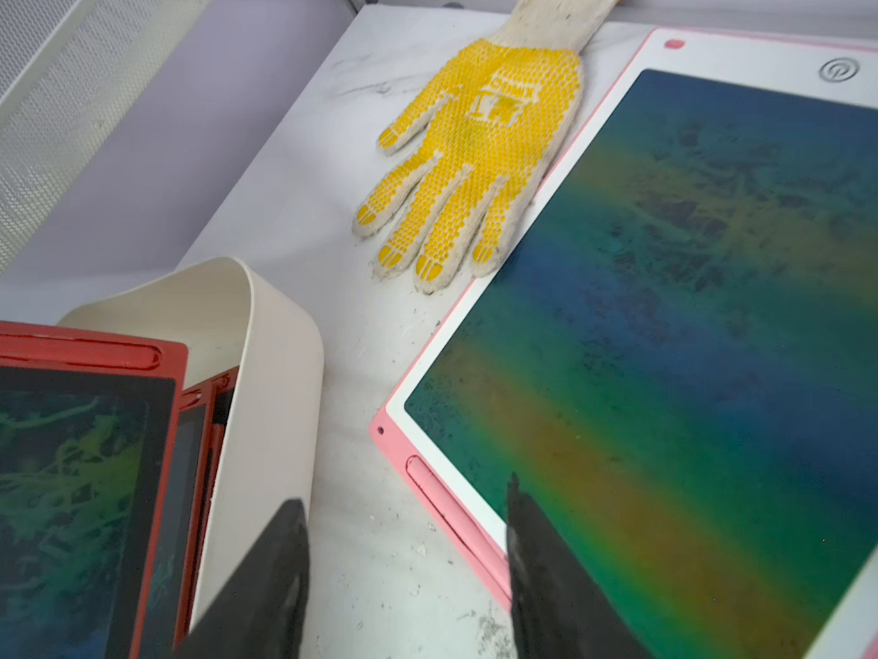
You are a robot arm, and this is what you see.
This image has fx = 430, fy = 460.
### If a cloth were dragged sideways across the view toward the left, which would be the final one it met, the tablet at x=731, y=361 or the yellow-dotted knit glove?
the yellow-dotted knit glove

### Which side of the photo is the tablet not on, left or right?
left

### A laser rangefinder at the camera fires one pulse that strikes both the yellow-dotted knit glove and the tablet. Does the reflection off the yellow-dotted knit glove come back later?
yes

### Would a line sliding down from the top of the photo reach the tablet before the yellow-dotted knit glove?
no

